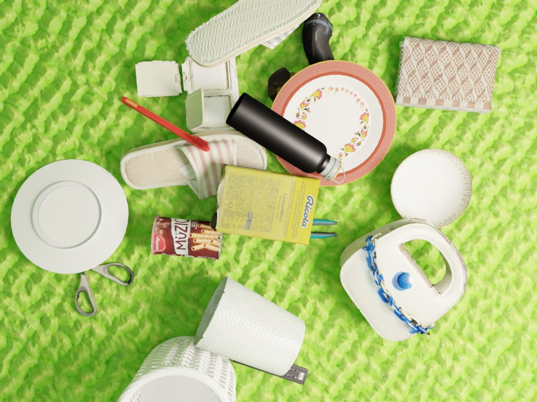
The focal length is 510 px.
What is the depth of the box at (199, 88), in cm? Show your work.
Edge pixels: (137, 93), (239, 93)
Actual size across the line of sight ~ 18.0 cm
Size in pixels = 239 - 137 = 102 px
Depth = focal length * actual size / size in pixels = 510 * 18.0 / 102 = 90.0 cm
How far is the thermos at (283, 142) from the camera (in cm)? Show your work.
Edge pixels: (233, 106), (338, 172)
Actual size across the line of sight ~ 21.5 cm
Size in pixels = sqrt((338 - 233)**2 + (172 - 106)**2) = 124 px
Depth = focal length * actual size / size in pixels = 510 * 21.5 / 124 = 88.4 cm
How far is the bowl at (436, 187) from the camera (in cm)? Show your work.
Edge pixels: (390, 187), (472, 187)
Actual size across the line of sight ~ 14.9 cm
Size in pixels = 472 - 390 = 82 px
Depth = focal length * actual size / size in pixels = 510 * 14.9 / 82 = 92.7 cm
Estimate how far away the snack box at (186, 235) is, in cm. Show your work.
Edge pixels: (151, 234), (221, 241)
Actual size across the line of sight ~ 12.6 cm
Size in pixels = sqrt((221 - 151)**2 + (241 - 234)**2) = 70 px
Depth = focal length * actual size / size in pixels = 510 * 12.6 / 70 = 91.8 cm
